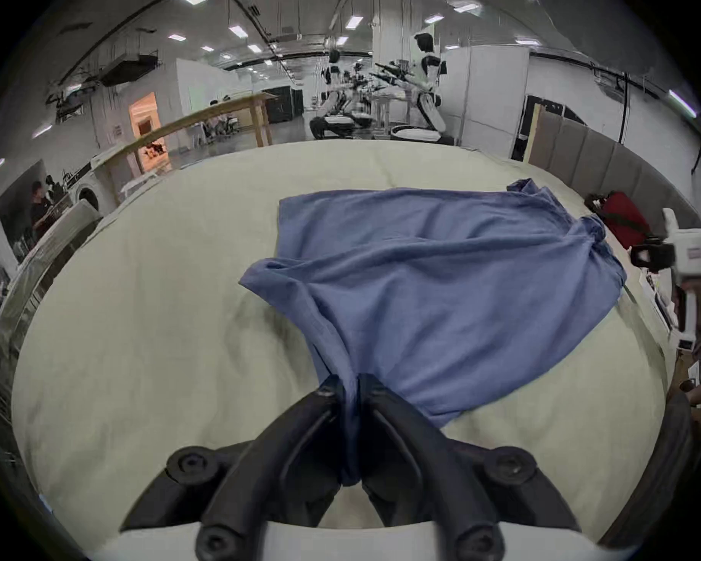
Work out how far point <424, 405> is from the camera's viewpoint.
A: 2.7 cm
B: 28.4 cm
C: 5.9 cm
D: 13.0 cm
=> D: 13.0 cm
What's the z-distance of point <325, 350> from the camera?
A: 23.6 cm
B: 40.4 cm
C: 13.7 cm
D: 69.2 cm
=> C: 13.7 cm
Along the viewing direction, how far away is point <296, 357>?
A: 6.6 cm
B: 14.2 cm
C: 30.3 cm
=> B: 14.2 cm
What's the 3D distance point <424, 405> to point <469, 249>?
A: 7.0 cm
B: 11.1 cm
C: 28.4 cm
D: 17.8 cm
=> D: 17.8 cm
